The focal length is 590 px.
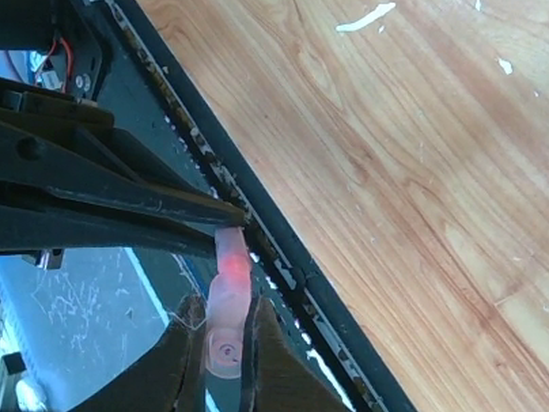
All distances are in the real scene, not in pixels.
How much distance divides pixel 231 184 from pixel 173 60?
0.309 ft

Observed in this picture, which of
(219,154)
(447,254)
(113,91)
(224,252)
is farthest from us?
(113,91)

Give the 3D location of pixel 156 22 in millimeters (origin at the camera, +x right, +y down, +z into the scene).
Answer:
(-79, -122, 394)

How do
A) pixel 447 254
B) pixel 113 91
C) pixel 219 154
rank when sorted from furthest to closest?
1. pixel 113 91
2. pixel 219 154
3. pixel 447 254

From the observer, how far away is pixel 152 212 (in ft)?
0.706

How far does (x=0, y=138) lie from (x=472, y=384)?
209 mm

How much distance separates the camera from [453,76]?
0.774ft

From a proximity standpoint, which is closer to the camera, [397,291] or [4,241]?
[4,241]

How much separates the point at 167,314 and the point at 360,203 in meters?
0.211

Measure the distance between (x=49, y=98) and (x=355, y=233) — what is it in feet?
0.494

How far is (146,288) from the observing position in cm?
45.7

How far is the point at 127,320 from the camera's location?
0.493 meters

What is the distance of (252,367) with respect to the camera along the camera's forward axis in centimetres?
9.6

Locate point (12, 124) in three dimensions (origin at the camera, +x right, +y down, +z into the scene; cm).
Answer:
(-9.6, -3.0, 21.3)

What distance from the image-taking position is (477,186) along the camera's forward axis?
23.4 centimetres

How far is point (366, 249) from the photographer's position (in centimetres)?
28.3

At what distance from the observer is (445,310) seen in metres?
0.253

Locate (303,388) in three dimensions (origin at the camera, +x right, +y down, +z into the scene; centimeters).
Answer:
(0.4, 2.7, 8.5)

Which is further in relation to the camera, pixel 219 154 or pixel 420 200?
pixel 219 154

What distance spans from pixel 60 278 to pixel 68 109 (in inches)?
15.87

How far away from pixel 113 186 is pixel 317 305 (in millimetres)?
169

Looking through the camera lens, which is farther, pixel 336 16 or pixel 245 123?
pixel 245 123

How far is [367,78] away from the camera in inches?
10.55
